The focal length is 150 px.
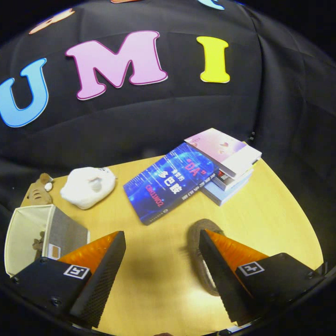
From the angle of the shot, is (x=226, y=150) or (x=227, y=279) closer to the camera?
(x=227, y=279)

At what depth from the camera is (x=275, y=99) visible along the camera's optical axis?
618 millimetres

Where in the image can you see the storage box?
(35,233)

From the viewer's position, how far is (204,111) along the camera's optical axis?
2.202 ft

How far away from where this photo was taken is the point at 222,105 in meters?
0.675

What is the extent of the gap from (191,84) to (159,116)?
0.712ft

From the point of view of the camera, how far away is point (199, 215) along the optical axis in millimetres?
409

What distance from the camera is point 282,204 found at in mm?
381

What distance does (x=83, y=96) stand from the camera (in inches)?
18.33

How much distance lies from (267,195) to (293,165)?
54.1cm

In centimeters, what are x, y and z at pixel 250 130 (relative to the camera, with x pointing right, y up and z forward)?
(51.8, 27.3, 84.6)

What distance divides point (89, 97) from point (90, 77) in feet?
0.309

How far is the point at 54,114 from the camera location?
467mm

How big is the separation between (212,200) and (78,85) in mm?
672

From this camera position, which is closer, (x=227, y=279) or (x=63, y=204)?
(x=227, y=279)

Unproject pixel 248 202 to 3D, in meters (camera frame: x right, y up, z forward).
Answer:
(0.249, -0.120, 0.415)

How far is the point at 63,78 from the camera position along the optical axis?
0.378 m

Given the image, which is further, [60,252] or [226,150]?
[226,150]
